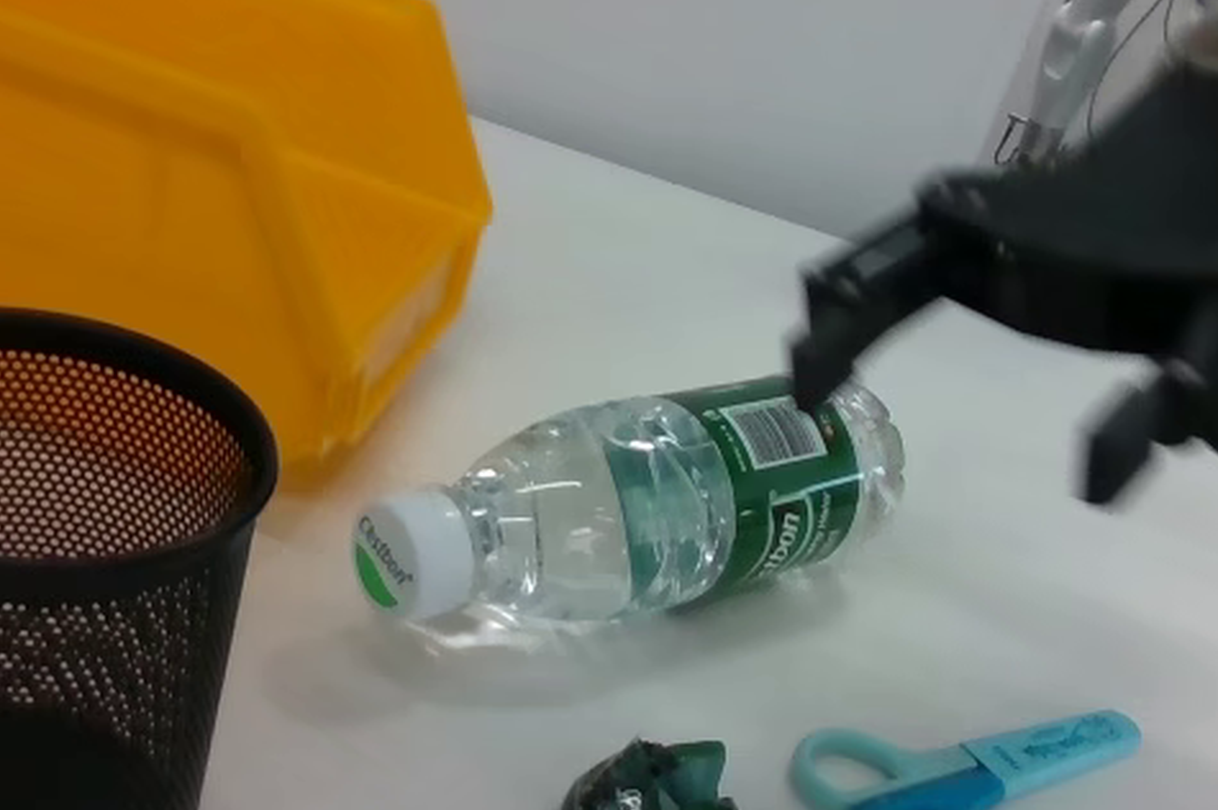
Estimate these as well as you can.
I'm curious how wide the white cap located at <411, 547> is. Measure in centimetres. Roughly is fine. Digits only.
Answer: 3
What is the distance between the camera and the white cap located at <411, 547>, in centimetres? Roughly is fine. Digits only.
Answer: 37
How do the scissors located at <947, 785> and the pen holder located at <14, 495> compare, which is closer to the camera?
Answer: pen holder
